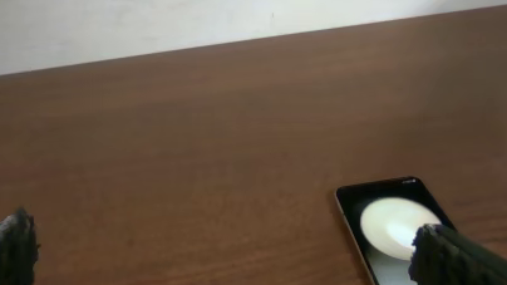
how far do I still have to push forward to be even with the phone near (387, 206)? Around 6.6in forward.
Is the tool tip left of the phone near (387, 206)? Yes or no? yes
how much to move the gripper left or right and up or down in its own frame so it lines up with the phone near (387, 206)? Go 4.6in right and 5.3in down.
